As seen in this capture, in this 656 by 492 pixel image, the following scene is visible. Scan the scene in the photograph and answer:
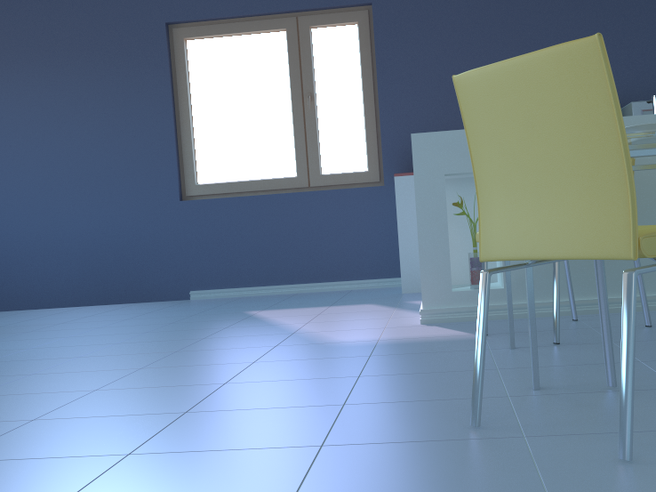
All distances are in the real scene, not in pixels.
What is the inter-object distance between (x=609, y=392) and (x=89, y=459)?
1.14 metres

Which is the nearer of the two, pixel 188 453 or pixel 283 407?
pixel 188 453

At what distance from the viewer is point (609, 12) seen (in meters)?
5.27

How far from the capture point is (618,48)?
527cm

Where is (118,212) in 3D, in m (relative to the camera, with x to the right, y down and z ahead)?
(-1.51, -0.24, 5.79)

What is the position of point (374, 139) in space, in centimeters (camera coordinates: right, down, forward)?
(33, -75, 556)

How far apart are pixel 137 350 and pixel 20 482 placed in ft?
5.60

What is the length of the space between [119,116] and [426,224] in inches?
127

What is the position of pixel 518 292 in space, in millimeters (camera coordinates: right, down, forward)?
(797, 193, 3252)

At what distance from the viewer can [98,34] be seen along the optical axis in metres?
5.78

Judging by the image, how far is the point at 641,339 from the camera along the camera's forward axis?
2.48 meters

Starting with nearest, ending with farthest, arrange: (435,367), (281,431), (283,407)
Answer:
(281,431) < (283,407) < (435,367)

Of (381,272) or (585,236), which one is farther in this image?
(381,272)

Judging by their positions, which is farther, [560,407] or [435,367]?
[435,367]

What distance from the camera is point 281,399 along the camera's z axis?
199cm

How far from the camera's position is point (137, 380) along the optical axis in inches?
96.4

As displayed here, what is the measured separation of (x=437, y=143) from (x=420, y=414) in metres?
1.78

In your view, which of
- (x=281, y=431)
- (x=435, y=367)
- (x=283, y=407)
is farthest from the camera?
(x=435, y=367)

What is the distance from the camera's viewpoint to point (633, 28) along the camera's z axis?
17.2ft

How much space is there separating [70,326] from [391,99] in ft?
8.56

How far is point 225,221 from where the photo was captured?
18.7 feet

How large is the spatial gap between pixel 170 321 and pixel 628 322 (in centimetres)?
325

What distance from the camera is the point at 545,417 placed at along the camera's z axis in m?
1.59
